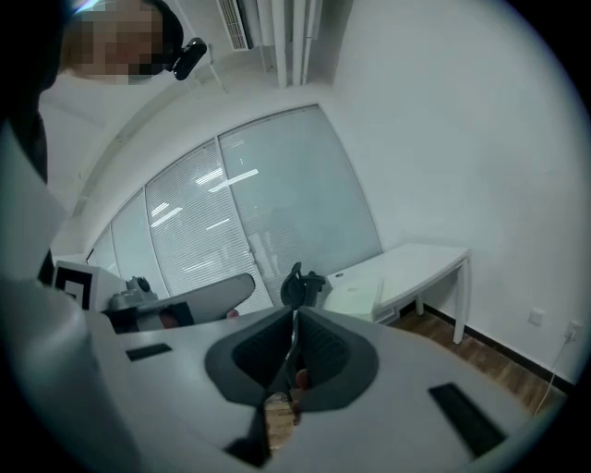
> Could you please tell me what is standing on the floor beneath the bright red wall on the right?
The wall on the right is actually white rather than red, and a white desk stands on the floor beside it.
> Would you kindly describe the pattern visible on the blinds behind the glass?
The blinds have a pattern of thin, closely spaced parallel slats.
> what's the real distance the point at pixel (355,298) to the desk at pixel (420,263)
approx. 48.8 centimetres
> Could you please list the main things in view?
In view are a person with a blurred face, a glazed partition, a white desk, wall sockets, ceiling pipes and the dark jaws of a gripper.
